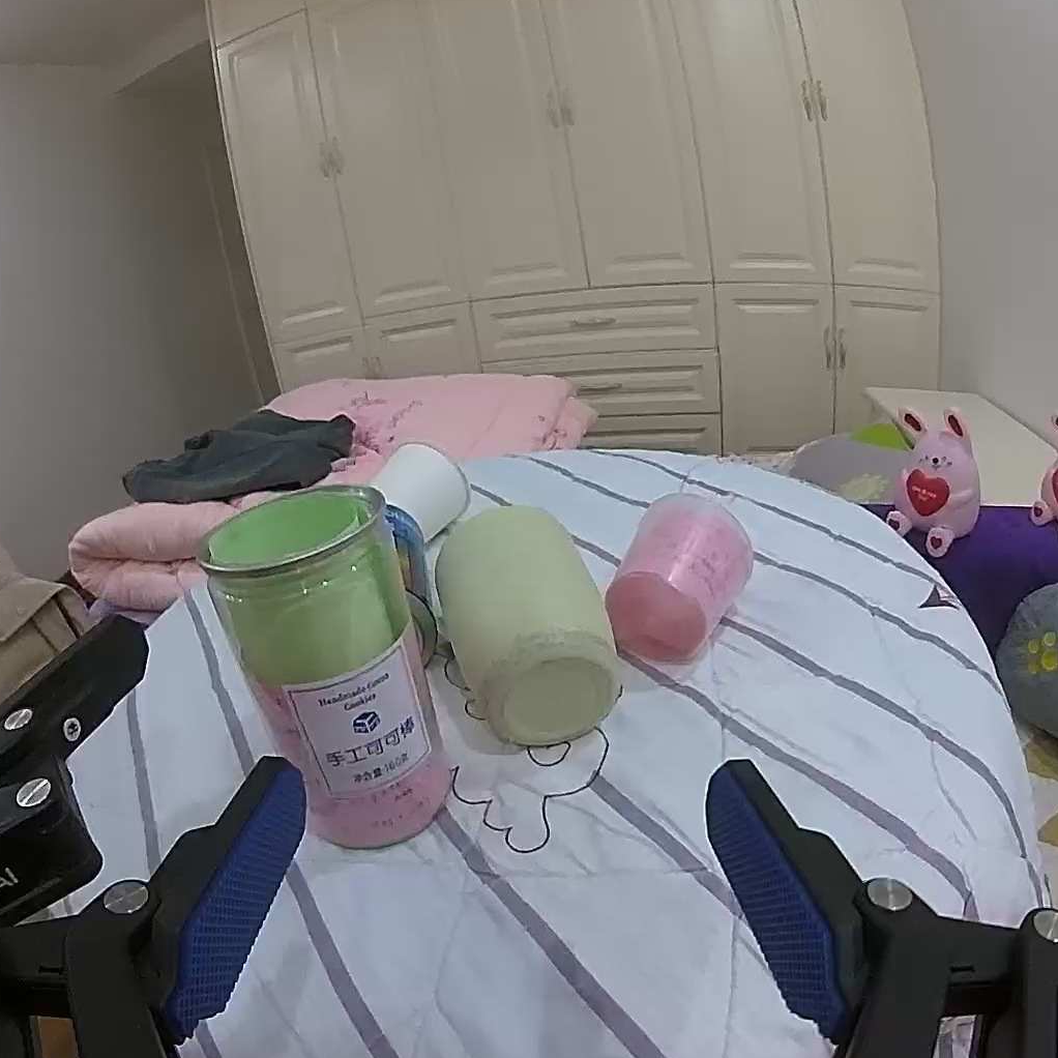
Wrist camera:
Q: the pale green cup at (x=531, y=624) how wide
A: 69 millimeters
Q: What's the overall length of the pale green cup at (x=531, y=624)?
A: 118 millimeters
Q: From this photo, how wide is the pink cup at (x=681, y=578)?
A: 58 millimeters
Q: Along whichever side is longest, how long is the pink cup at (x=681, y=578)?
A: 90 millimeters
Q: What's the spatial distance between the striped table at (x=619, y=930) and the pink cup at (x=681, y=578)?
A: 161 millimeters
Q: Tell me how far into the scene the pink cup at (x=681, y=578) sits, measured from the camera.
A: 288 millimeters
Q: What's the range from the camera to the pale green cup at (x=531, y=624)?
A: 254 millimeters
